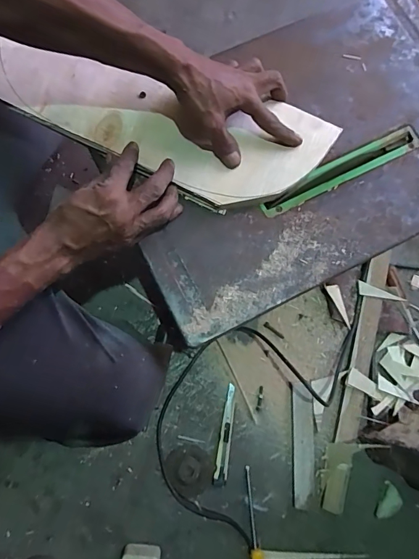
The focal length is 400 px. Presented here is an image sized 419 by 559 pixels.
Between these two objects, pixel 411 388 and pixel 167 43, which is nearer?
pixel 167 43

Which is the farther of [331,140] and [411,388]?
[411,388]

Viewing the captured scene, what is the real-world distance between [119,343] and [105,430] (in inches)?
3.84

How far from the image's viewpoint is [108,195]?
1.321ft

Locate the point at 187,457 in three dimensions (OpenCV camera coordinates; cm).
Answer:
(-4.0, 28.8, 65.6)

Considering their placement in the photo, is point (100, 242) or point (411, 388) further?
point (411, 388)

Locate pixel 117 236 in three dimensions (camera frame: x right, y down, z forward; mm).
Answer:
(-101, -47, 426)

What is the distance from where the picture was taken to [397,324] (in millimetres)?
715

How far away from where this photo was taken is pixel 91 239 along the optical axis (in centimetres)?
41.8

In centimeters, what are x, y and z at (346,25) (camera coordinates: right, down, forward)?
(18.7, -35.3, 55.7)

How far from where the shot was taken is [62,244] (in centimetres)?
41.2

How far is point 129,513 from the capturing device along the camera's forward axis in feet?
2.09

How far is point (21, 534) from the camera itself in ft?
2.04

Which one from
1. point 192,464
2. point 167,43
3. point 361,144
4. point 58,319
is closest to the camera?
point 167,43

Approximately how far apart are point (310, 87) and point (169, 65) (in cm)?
21.7

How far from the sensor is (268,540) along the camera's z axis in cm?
64.3

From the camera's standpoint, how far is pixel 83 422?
43.8 centimetres

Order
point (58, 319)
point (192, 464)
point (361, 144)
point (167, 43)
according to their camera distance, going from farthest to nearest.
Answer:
point (192, 464) > point (361, 144) > point (58, 319) > point (167, 43)

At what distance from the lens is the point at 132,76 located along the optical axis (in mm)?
481

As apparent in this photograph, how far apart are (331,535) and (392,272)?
0.45 m

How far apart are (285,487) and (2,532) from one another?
45.3 centimetres

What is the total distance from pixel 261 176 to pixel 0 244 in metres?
0.33

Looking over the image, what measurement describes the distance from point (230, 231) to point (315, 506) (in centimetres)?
47.6
